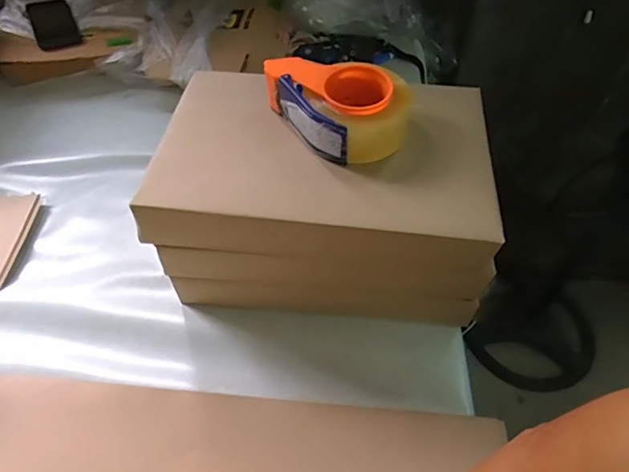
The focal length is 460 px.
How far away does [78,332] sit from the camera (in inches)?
23.72

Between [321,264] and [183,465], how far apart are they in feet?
0.909

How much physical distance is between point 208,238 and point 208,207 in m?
0.041

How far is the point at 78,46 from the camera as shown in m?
0.918

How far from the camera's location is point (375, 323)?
0.602 meters

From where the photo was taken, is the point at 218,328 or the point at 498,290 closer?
the point at 218,328

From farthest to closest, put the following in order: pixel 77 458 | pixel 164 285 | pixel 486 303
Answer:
pixel 486 303, pixel 164 285, pixel 77 458

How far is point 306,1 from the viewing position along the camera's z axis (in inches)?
37.80

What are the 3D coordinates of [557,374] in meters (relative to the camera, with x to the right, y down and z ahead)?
(0.753, 0.430, 1.425)

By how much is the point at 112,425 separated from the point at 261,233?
0.297 metres

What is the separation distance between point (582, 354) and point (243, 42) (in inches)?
56.50

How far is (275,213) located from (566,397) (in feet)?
4.048

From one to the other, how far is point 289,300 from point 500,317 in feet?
4.047

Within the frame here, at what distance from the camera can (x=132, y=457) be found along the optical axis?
0.529 metres

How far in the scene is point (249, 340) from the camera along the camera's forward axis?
592 millimetres

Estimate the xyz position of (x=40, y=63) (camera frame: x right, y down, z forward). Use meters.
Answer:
(-0.517, -0.325, 0.866)

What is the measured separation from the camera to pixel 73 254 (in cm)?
67.7

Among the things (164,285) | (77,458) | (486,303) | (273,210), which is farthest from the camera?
(486,303)

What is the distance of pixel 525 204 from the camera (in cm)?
148.2

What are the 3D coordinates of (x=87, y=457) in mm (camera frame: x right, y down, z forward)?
(-262, 255, 528)

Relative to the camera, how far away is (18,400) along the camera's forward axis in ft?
1.828

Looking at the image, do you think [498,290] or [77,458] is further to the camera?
[498,290]
